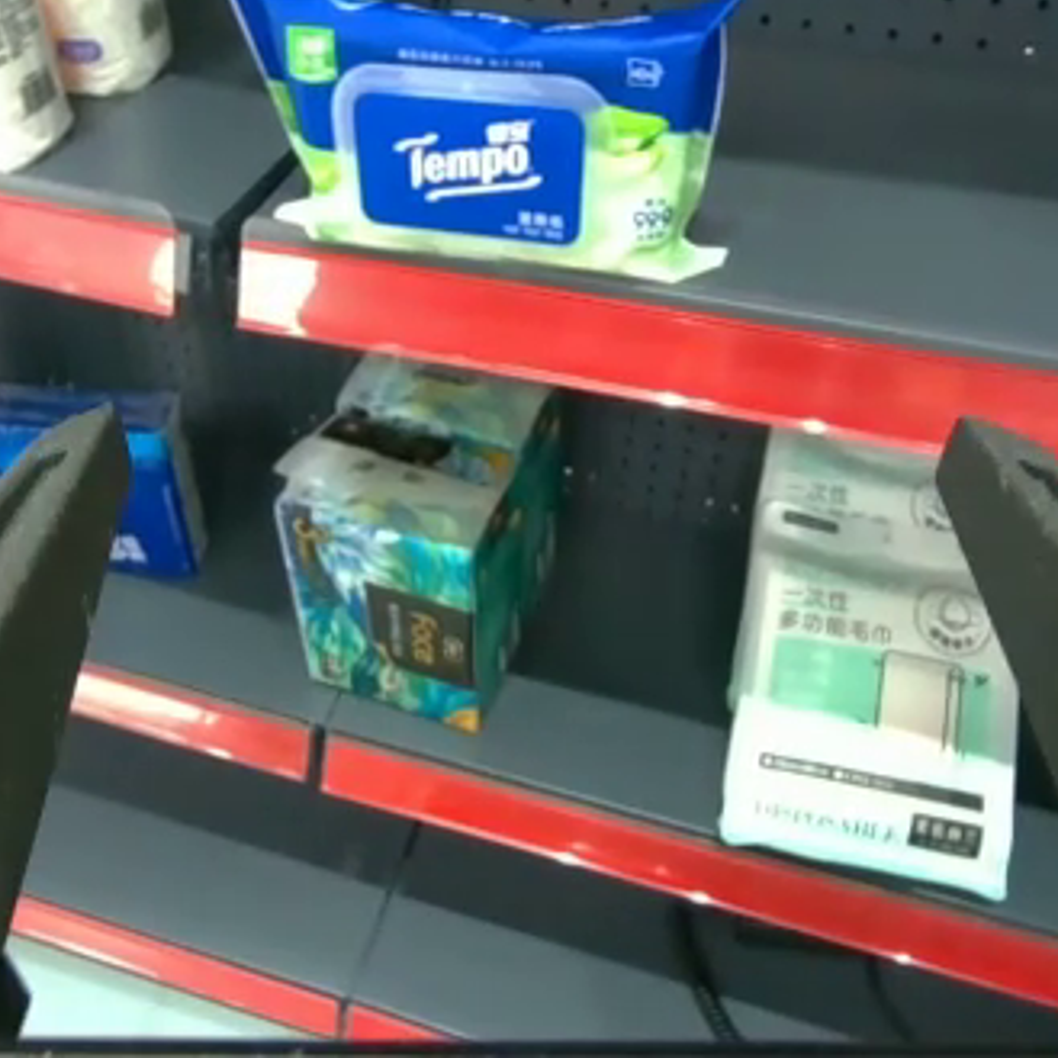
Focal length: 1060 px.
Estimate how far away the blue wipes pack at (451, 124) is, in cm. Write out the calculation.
Physical size ≈ 17.2 cm
Endpoints: (284, 116), (711, 138)
Apparent size = √((711 - 284)² + (138 - 116)²) = 428 px
Depth = focal length · physical size / apparent size = 1060 · 17.2 / 428 = 42.6 cm
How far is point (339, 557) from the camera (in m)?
0.655
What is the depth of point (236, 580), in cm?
83.6
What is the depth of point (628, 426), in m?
0.852
